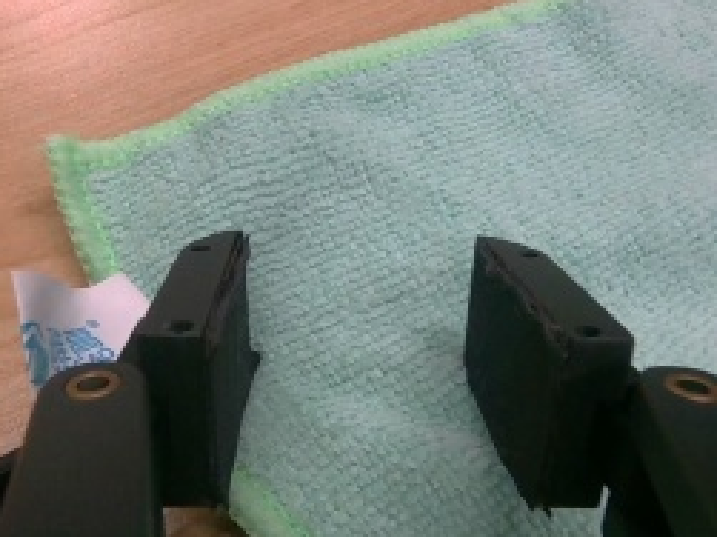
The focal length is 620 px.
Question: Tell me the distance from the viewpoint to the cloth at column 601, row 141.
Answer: 150 mm from the camera.

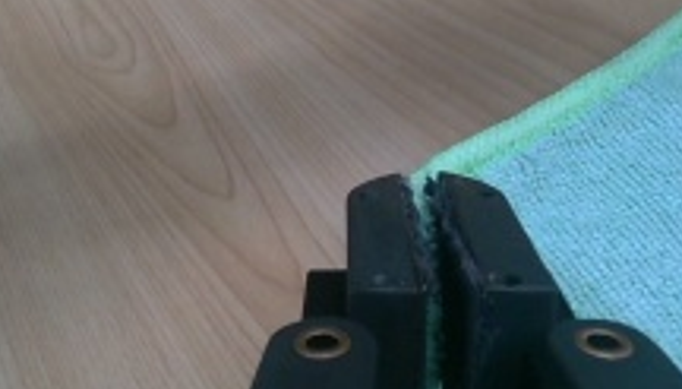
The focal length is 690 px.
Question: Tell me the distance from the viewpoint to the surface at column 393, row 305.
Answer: 76 mm from the camera.

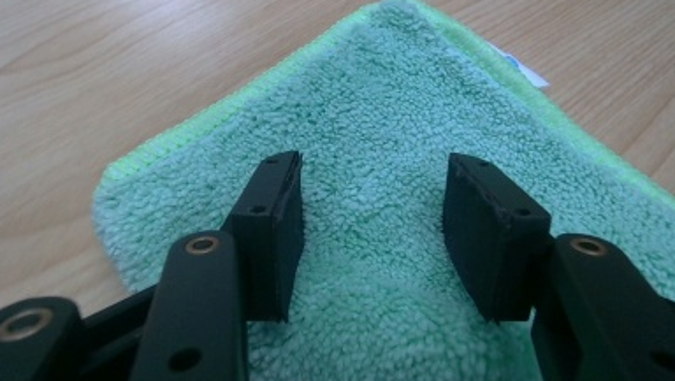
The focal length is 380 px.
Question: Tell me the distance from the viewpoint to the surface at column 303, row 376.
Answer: 85 mm from the camera.

